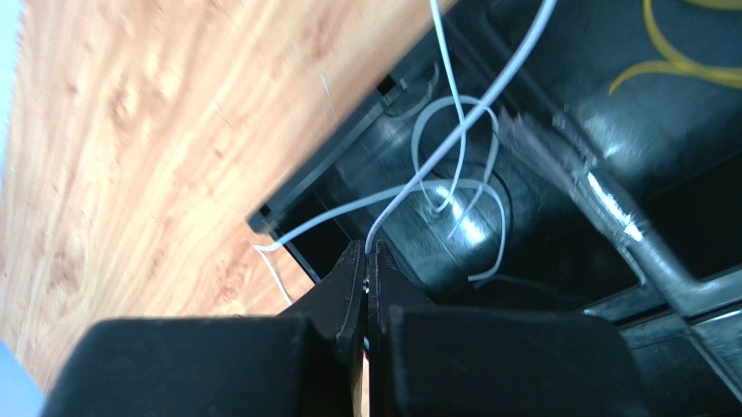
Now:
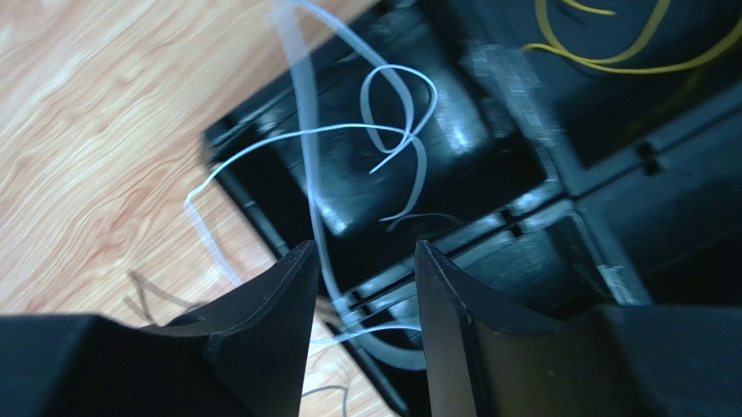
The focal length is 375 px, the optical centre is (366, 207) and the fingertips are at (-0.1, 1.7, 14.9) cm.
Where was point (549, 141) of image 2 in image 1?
[631, 238]
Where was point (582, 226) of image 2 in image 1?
[705, 355]
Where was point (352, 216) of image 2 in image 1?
[426, 275]
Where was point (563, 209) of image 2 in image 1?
[676, 327]
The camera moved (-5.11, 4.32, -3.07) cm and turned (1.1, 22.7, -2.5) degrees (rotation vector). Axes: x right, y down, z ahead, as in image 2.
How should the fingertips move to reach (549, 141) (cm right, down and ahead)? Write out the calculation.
In image 1: (631, 238)
Lens distortion: small
Without the rotation = (631, 238) rotated by (-1.1, -22.7, 2.5) degrees = (448, 246)
Shift in y = 246 - 141 = 105 px
Pixels from centre = 246 - 207 = 39 px
Depth = (focal length * move down - pixels from centre * move ahead) / shift = (375 * 4.32 - 39 * (-3.07)) / 105 = (1620 - (-119.73)) / 105 = 1739.73 / 105 = 16.6 cm
Right of the camera = (x - centre x) * depth / focal length = (549 - 366) * 16.6 / 375 = 8.1 cm
Down from the camera = (y - centre y) * depth / focal length = (141 - 207) * 16.6 / 375 = -2.9 cm
From the fingertips = (right, down, depth) - fingertips = (8.1, -2.9, 16.6) - (-0.1, 1.7, 14.9) = (8.2, -4.6, 1.7) cm
Would the fingertips close on that exact spot? no
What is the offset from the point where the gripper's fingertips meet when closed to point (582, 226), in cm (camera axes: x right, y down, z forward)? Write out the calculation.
In image 1: (705, 355)
Lens distortion: small
Without the rotation = (705, 355) rotated by (-1.1, -22.7, 2.5) degrees = (494, 340)
Shift in y = 340 - 226 = 114 px
Pixels from centre = 340 - 207 = 133 px
Depth = (focal length * move down - pixels from centre * move ahead) / shift = (375 * 4.32 - 133 * (-3.07)) / 114 = (1620 - (-408.31)) / 114 = 2028.31 / 114 = 17.8 cm
Right of the camera = (x - centre x) * depth / focal length = (582 - 366) * 17.8 / 375 = 10.3 cm
Down from the camera = (y - centre y) * depth / focal length = (226 - 207) * 17.8 / 375 = 0.9 cm
From the fingertips = (right, down, depth) - fingertips = (10.3, 0.9, 17.8) - (-0.1, 1.7, 14.9) = (10.4, -0.8, 2.9) cm
Would the fingertips close on that exact spot? no
